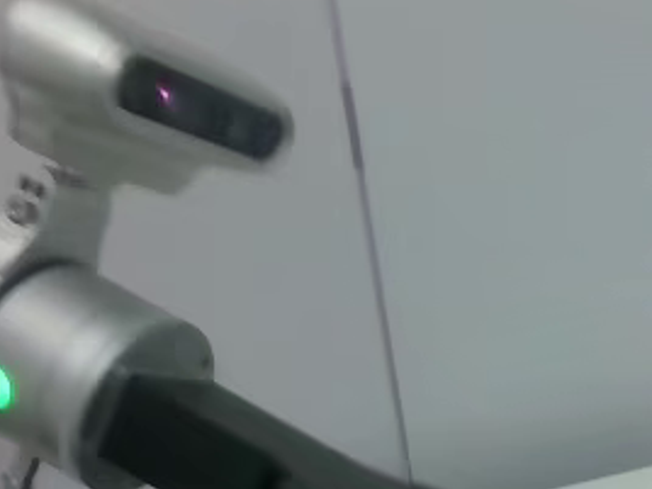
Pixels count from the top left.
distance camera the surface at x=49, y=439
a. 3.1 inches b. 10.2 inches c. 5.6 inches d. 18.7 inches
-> d
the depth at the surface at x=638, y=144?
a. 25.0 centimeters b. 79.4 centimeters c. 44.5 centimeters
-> b
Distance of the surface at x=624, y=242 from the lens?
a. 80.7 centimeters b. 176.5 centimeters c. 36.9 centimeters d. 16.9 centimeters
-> a
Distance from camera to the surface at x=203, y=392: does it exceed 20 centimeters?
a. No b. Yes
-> b
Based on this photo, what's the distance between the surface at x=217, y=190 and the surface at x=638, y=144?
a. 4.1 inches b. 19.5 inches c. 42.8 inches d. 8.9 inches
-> d
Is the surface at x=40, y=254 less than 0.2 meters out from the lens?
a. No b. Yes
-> a
